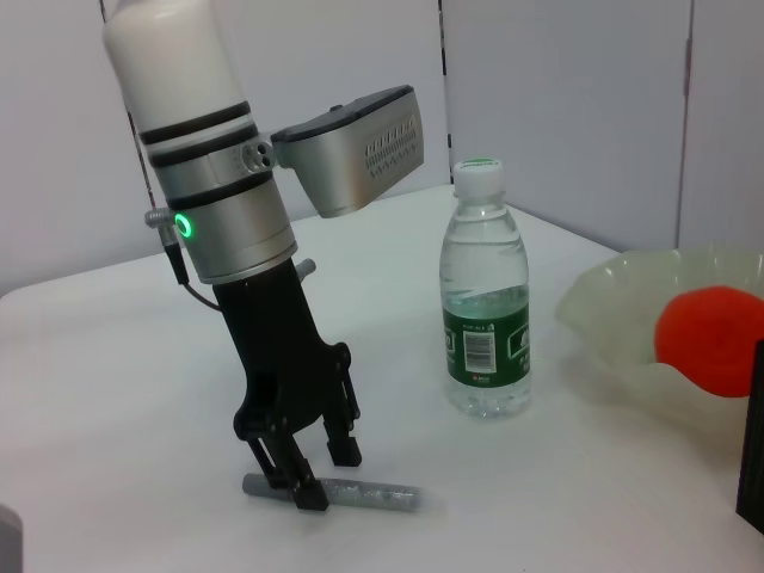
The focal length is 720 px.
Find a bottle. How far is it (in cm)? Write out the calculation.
Location: (484, 313)
Opposite edges: (479, 159), (490, 417)
Span in pixels = sqrt((490 - 479)^2 + (417 - 159)^2) = 258 px
Actual span: about 18.0 cm
Depth = focal length * actual span / span in pixels = 720 * 18.0 / 258 = 50.2 cm
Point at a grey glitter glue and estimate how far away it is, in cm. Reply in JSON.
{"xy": [379, 494], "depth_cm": 43.7}
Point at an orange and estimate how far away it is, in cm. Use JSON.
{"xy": [716, 338], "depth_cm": 48.3}
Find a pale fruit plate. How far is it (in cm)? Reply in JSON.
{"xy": [609, 313], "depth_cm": 57.2}
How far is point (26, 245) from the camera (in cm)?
83.9
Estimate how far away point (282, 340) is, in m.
0.384
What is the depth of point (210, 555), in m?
0.421
